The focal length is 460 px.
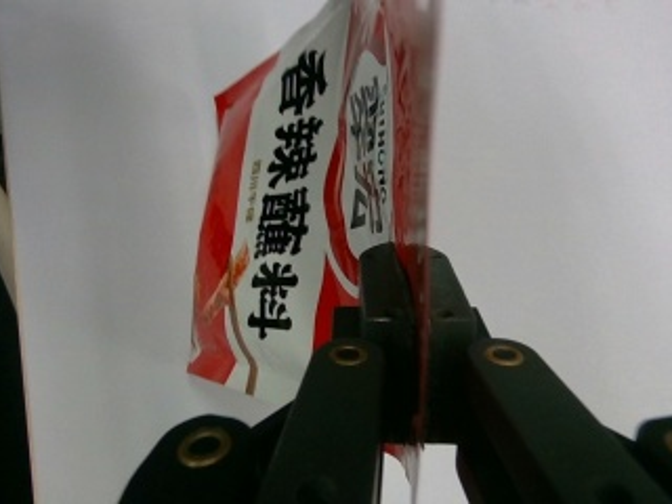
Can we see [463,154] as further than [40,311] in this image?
Yes

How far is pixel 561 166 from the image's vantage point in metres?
0.285

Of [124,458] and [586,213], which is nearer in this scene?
[124,458]

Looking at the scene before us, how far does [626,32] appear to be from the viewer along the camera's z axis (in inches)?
12.45

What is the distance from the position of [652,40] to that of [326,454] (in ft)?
1.284

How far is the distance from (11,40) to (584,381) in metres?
0.390

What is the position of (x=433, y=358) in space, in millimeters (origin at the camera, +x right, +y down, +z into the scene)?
(16, 18, 76)

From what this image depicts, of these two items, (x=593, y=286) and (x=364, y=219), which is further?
(x=593, y=286)

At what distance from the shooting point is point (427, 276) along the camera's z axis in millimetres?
82

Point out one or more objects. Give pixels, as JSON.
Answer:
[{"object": "pouch", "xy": [282, 211]}]

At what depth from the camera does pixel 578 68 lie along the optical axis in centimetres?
30.5

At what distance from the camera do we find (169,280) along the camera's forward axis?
9.84 inches

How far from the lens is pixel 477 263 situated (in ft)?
0.869

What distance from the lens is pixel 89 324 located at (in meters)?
0.242

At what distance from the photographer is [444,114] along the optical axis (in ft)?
0.948

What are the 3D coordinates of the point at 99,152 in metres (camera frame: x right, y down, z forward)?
(-0.134, -0.057, 0.266)

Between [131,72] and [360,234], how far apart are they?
0.221 m

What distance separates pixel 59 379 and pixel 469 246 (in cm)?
22.9
